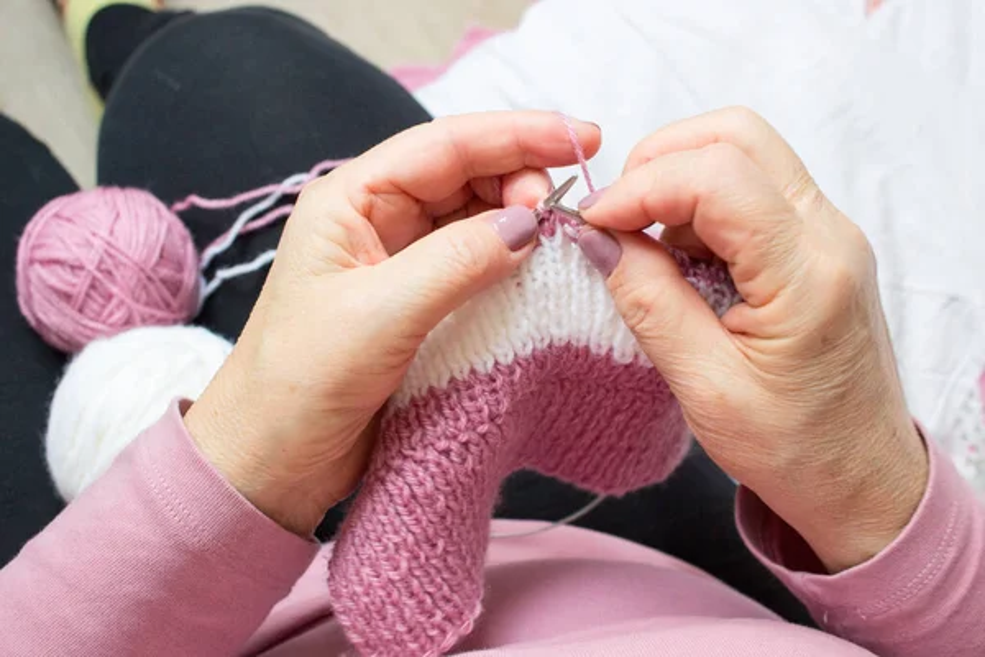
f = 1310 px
Query: Roughly how long would you say the ball of white yarn near (122, 396) is (cm)?
Result: 8.5 centimetres
Query: What's the z-distance of the ball of white yarn near (122, 396) from the camera (cm)?
Result: 54.5 centimetres
